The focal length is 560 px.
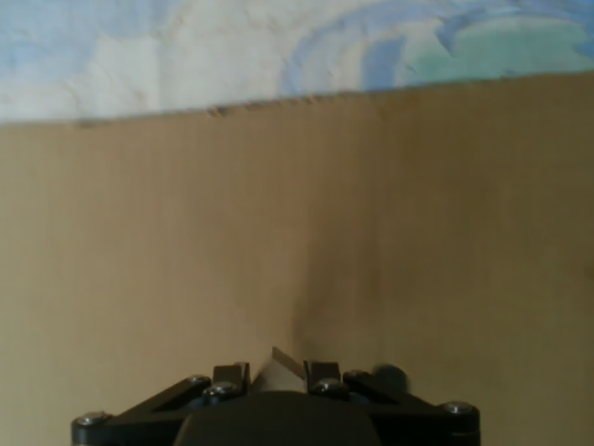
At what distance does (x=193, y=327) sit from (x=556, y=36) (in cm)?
23.4

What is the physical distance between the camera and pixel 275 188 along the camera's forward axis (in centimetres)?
28.3

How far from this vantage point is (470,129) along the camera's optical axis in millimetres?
281

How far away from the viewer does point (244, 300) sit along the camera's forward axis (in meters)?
0.291

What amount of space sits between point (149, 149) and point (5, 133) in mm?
72

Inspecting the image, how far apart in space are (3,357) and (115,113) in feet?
0.464

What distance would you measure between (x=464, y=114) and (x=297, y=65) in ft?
0.284

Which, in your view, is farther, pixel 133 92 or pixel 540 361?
pixel 540 361

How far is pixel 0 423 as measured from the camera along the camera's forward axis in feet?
0.974

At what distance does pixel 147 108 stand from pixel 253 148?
0.183ft

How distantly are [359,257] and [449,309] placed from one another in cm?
5.4

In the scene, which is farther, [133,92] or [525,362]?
[525,362]

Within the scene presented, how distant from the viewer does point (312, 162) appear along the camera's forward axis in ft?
0.925

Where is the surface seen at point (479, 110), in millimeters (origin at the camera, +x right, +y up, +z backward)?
(91, 56, -280)

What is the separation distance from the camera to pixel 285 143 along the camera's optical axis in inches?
11.05

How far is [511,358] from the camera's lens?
0.297 meters

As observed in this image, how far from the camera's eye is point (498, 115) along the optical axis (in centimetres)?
28.0

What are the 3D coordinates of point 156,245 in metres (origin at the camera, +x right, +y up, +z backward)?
(-0.072, -0.012, -0.286)

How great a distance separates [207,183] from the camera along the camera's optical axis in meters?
0.283

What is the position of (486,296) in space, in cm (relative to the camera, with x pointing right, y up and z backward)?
(9.8, -3.8, -29.2)
